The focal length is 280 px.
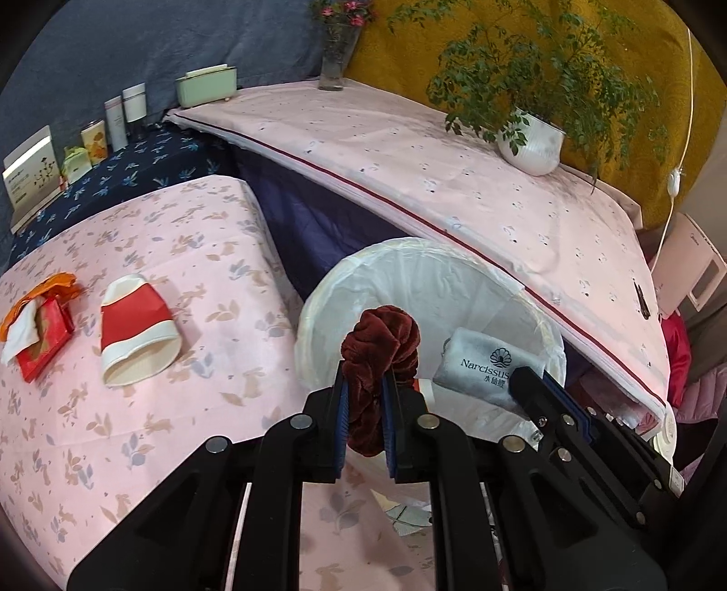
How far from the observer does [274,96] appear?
27.14 inches

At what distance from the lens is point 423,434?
0.240 ft

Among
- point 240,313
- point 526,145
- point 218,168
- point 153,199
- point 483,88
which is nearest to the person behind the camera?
point 240,313

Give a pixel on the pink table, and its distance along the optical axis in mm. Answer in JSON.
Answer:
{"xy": [181, 254], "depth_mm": 264}

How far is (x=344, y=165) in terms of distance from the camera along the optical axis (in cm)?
35.9

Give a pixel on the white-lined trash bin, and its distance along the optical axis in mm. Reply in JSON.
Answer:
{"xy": [455, 277], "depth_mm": 322}

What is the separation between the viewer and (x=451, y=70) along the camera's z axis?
398 millimetres

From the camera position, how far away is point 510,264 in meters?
0.282

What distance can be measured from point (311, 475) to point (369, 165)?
0.371 meters

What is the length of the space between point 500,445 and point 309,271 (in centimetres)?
76.1

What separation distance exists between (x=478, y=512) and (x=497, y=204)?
1.363 ft

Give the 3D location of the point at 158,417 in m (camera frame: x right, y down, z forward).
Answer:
(-0.160, 0.095, 0.158)

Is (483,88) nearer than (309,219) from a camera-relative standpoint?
Yes

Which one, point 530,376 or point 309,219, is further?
point 309,219

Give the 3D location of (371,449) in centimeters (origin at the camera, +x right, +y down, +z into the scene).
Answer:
(0.3, 6.8, 11.0)

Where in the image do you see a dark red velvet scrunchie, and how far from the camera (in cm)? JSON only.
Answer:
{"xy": [378, 346], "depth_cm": 11.0}

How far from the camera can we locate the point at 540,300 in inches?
10.62

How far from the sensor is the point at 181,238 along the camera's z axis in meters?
0.280

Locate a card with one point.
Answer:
(32,172)

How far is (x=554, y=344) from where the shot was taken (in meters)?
0.232

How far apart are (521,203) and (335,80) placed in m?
0.852
